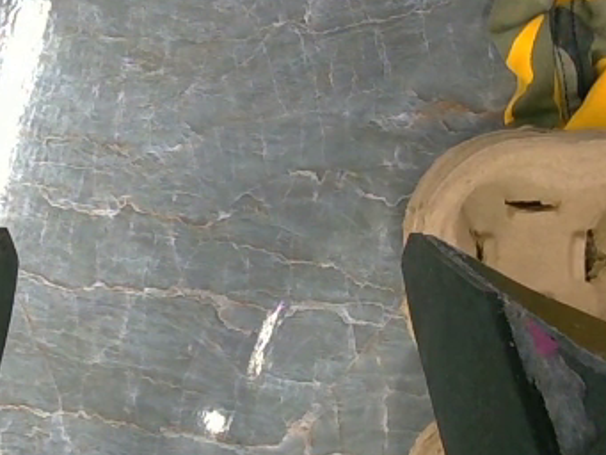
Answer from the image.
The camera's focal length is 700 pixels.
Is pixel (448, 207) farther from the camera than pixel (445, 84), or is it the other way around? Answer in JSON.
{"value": "pixel (445, 84)"}
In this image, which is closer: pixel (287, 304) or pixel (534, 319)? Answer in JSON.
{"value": "pixel (534, 319)"}
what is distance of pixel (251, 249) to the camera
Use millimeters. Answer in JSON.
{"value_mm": 327}
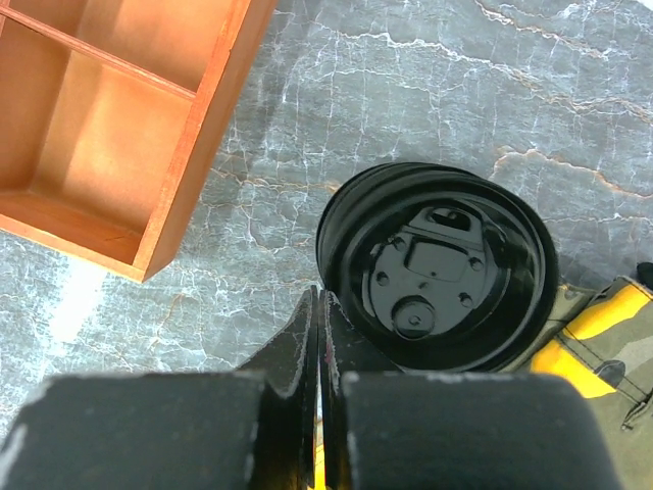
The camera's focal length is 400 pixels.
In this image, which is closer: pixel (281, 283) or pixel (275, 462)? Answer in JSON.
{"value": "pixel (275, 462)"}
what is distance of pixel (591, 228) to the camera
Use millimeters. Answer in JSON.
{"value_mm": 241}
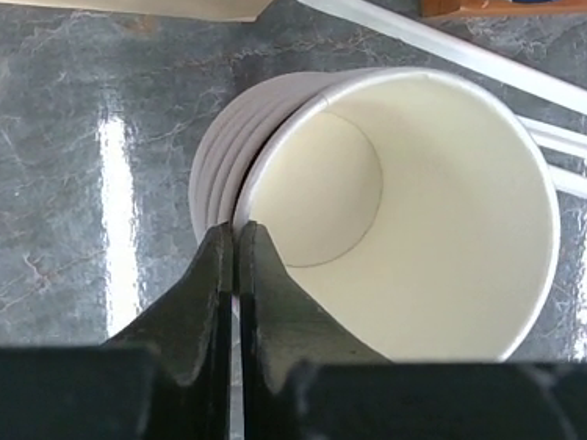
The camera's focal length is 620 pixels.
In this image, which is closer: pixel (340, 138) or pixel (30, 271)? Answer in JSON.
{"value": "pixel (340, 138)"}
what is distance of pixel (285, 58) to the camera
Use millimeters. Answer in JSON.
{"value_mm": 309}
